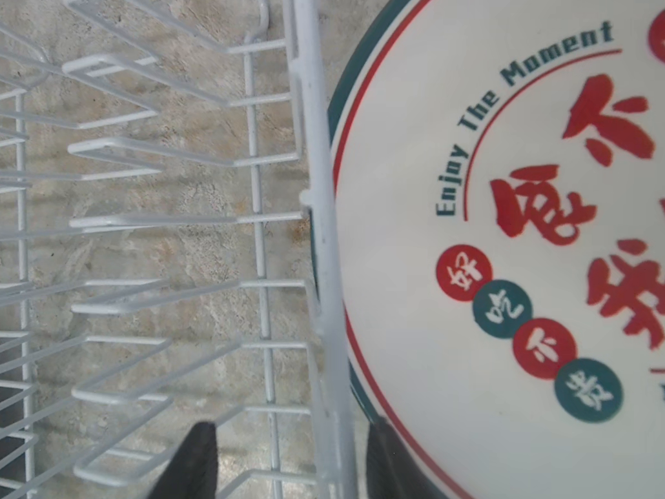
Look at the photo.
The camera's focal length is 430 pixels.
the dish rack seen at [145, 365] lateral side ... left
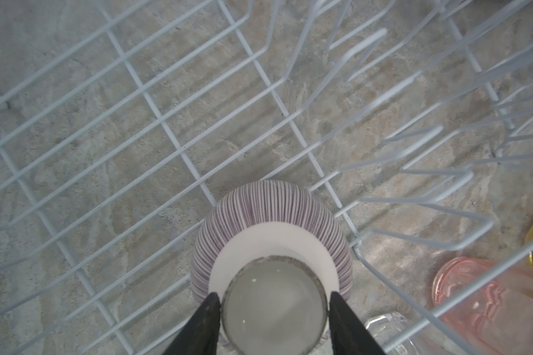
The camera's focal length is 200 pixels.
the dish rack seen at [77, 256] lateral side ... left
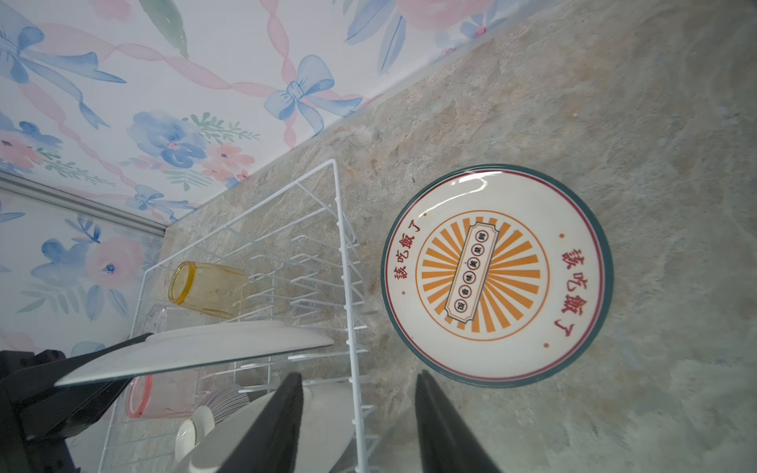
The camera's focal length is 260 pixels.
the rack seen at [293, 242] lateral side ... left
